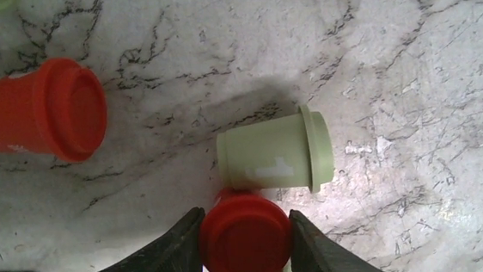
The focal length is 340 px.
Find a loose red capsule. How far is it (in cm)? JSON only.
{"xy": [50, 109], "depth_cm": 10.7}
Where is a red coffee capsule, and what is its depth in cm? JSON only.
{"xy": [246, 238], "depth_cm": 12.5}
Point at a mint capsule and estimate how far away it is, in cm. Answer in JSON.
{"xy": [273, 157], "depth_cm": 12.8}
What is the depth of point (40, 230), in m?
0.151
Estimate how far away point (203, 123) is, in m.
0.148
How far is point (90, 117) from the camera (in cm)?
12.4
